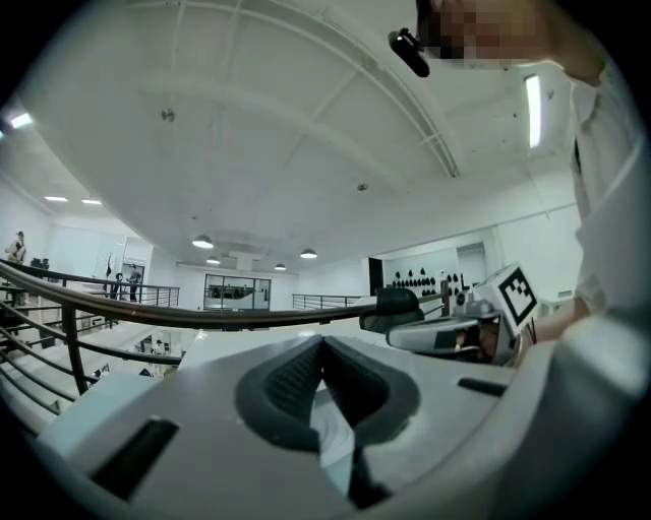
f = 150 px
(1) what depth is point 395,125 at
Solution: 1.87 m
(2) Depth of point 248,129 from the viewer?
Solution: 1.93 m
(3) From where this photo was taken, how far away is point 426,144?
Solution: 2.09 m
